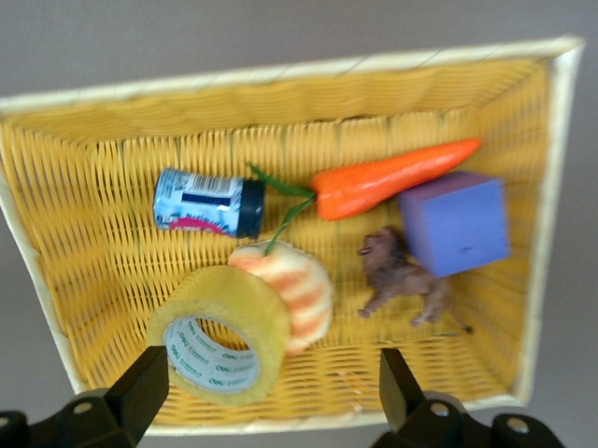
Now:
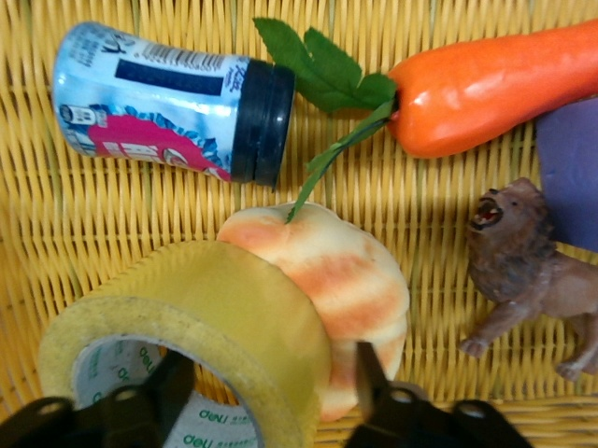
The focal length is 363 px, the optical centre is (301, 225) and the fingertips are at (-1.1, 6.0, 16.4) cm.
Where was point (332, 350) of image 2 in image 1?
[290, 318]
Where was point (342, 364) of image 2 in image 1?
[297, 325]
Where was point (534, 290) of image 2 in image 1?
[393, 284]
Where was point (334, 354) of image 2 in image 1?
[292, 320]
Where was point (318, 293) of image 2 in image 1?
[281, 290]
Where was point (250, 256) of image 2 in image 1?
[247, 273]
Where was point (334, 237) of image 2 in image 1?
[289, 262]
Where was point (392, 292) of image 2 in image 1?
[319, 288]
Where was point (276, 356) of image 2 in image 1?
[262, 322]
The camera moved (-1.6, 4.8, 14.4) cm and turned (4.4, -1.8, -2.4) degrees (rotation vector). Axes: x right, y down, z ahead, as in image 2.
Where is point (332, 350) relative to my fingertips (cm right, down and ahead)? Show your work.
Same point in image 1: (290, 318)
Lens distortion: small
Without the rotation = (290, 318) rotated by (-4.4, 1.8, 2.4) degrees = (297, 348)
Shift in x = 297 - 332 = -35 px
Pixels from centre = 297 - 301 = -4 px
Depth = (focal length * move right - pixels from centre * move ahead) / shift = (363 * (-1.6) - (-4) * 14.4) / (-35) = (-580.8 - (-57.6)) / (-35) = -523.2 / (-35) = 14.9 cm
Right of the camera = (x - centre x) * depth / focal length = (332 - 301) * 14.9 / 363 = 1.3 cm
Down from the camera = (y - centre y) * depth / focal length = (350 - 225) * 14.9 / 363 = 5.1 cm
Offset = (right, down, depth) - fingertips = (1.3, 5.1, 14.9) - (-1.1, 6.0, 16.4) = (2.4, -0.9, -1.5) cm
Would closing now pinch that exact spot? maybe
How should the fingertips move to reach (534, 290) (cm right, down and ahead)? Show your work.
Same point in image 1: (393, 284)
Lens distortion: small
Without the rotation = (393, 284) rotated by (-4.4, 1.8, 2.4) degrees = (404, 318)
Shift in x = 404 - 534 = -130 px
Pixels from centre = 404 - 301 = 103 px
Depth = (focal length * move right - pixels from centre * move ahead) / shift = (363 * (-1.6) - 103 * 14.4) / (-130) = (-580.8 - 1483.2) / (-130) = -2064 / (-130) = 15.9 cm
Right of the camera ≈ 10.4 cm
Down from the camera ≈ 2.9 cm
Offset = (right, down, depth) - fingertips = (10.4, 2.9, 15.9) - (-1.1, 6.0, 16.4) = (11.5, -3.1, -0.5) cm
Would closing now pinch that exact spot? no
